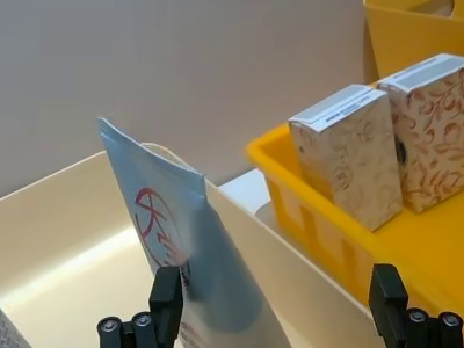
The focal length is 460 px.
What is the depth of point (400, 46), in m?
0.420
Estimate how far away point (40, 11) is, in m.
0.323
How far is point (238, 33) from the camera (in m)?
0.403
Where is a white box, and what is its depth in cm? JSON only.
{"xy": [343, 135], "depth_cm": 29.2}
